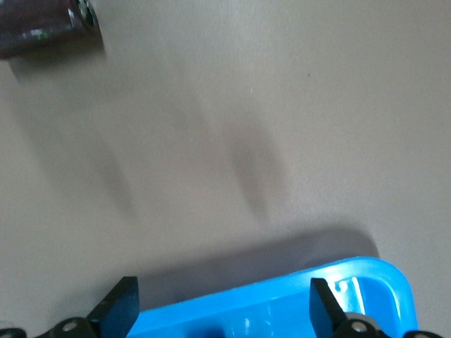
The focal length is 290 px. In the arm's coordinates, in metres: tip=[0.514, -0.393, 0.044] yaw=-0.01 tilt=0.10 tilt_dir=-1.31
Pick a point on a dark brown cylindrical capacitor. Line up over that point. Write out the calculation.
Dark brown cylindrical capacitor: pixel (32, 24)
Going straight down, the gripper lands at: (226, 253)
Gap right in the image ≈ -0.106 m
Gap up in the image ≈ 0.151 m
Image right, in the arm's axes = (cos(yaw), sin(yaw)) = (cos(-0.01), sin(-0.01)) = (1.000, -0.010)
Image up, in the arm's axes = (-sin(yaw), cos(yaw)) = (0.010, 1.000)
Move = gap right * image right + gap up * image up = -0.106 * (1.000, -0.010) + 0.151 * (0.010, 1.000) = (-0.104, 0.152) m
Target = tip + move = (0.514, -0.393) + (-0.104, 0.152) = (0.410, -0.241) m
Length of the move = sqrt((-0.104)^2 + 0.152^2) = 0.184 m
Lined up before the move (within 0.02 m)? 0.184 >= 0.02, so no
